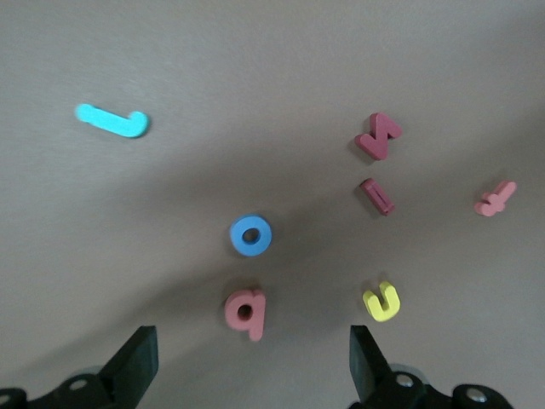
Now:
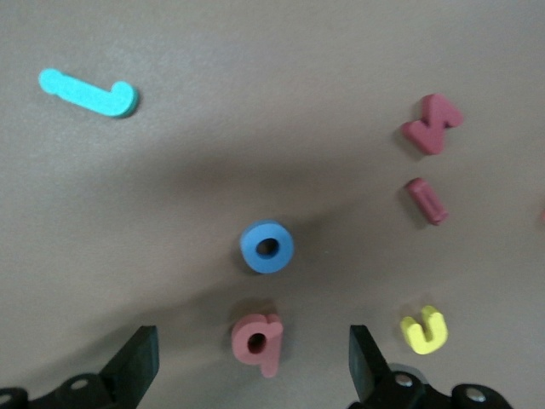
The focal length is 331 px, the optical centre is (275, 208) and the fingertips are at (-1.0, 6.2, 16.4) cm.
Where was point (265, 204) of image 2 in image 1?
[248, 201]
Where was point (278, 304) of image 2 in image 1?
[262, 281]
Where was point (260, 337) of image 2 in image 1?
[247, 307]
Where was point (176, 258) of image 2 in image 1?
[179, 246]
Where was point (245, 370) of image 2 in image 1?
[236, 335]
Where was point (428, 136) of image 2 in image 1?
[376, 146]
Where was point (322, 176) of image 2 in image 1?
[293, 179]
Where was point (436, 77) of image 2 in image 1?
[380, 99]
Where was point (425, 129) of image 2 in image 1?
[373, 141]
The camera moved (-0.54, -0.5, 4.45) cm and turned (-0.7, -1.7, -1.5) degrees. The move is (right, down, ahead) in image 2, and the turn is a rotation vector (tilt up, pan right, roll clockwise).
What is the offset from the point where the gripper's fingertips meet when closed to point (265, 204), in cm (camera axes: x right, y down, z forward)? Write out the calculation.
Match in image 1: (248, 201)
Lens distortion: small
With the camera's turn undone = (248, 201) rotated by (0.7, 1.7, 1.5) degrees = (258, 196)
Parallax in y = 196 − 204 = -8 px, too small to triangulate
Estimated depth ≈ 16.1 cm
Right of the camera = (x − centre x) × depth ÷ focal length = (265 − 275) × 16.1 ÷ 331 = -0.5 cm
Down from the camera = (y − centre y) × depth ÷ focal length = (204 − 208) × 16.1 ÷ 331 = -0.2 cm
Offset = (right, down, depth) − fingertips = (-0.5, -0.2, 16.1) − (-1.0, 6.2, 16.4) = (0.5, -6.4, -0.3) cm
Between the fingers? no
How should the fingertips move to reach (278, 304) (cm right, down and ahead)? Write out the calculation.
Match in image 1: (262, 281)
Lens distortion: small
With the camera's turn undone = (262, 281) rotated by (0.7, 1.7, 1.5) degrees = (270, 276)
Parallax in y = 276 − 304 = -28 px
Pixels from centre = 276 − 208 = 68 px
Depth = (focal length × move down − pixels from centre × move ahead) ÷ parallax = (331 × (-0.5) − 68 × 4.45) ÷ (-28) = (-165.5 − 302.6) ÷ (-28) = -468.1 ÷ (-28) = 16.7 cm
Right of the camera = (x − centre x) × depth ÷ focal length = (278 − 275) × 16.7 ÷ 331 = 0.2 cm
Down from the camera = (y − centre y) × depth ÷ focal length = (304 − 208) × 16.7 ÷ 331 = 4.8 cm
Offset = (right, down, depth) − fingertips = (0.2, 4.8, 16.7) − (-1.0, 6.2, 16.4) = (1.2, -1.4, 0.3) cm
Between the fingers? maybe
